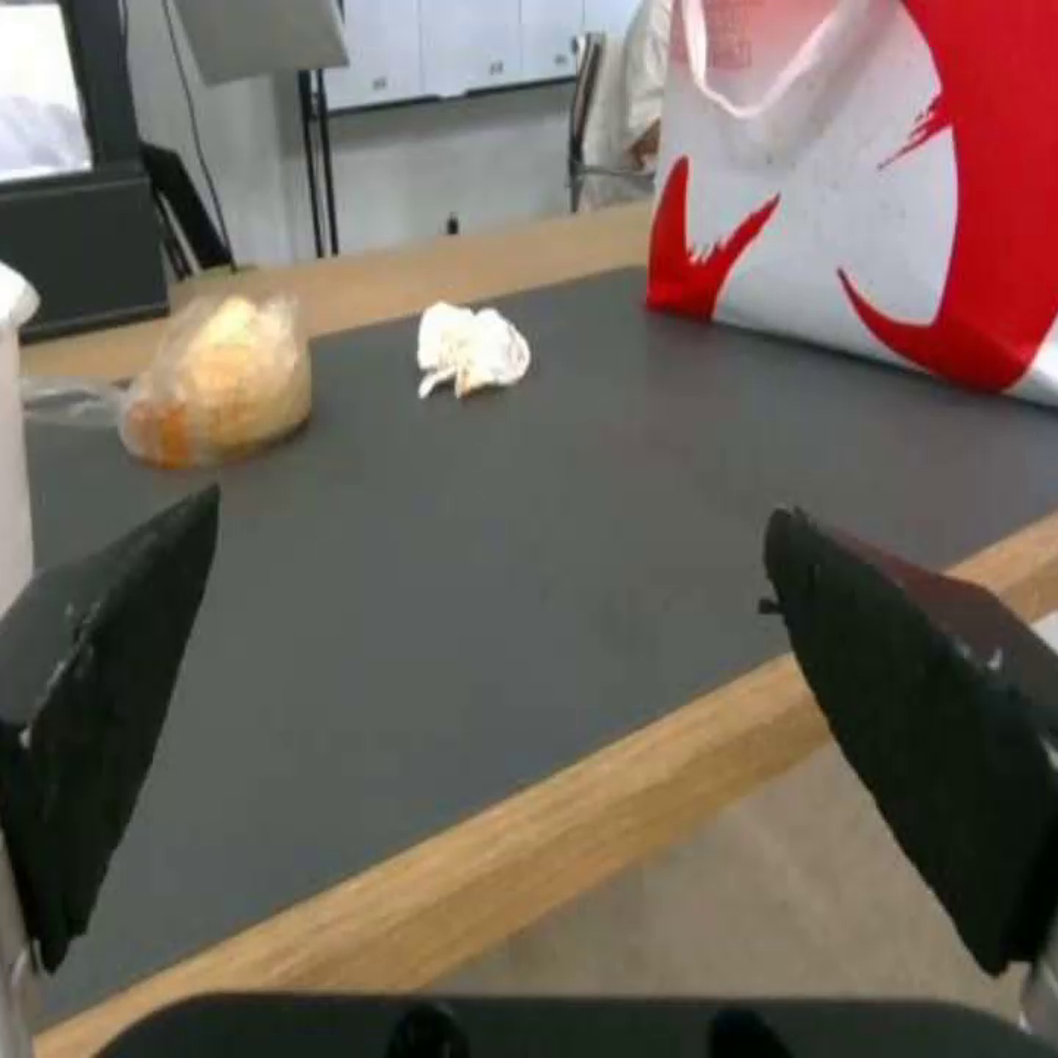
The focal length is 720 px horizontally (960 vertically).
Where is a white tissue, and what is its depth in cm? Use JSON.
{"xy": [476, 350], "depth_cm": 42.3}
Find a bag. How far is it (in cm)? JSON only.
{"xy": [898, 181], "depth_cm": 35.5}
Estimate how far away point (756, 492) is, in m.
0.307
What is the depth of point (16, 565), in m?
0.247
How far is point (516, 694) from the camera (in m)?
0.224
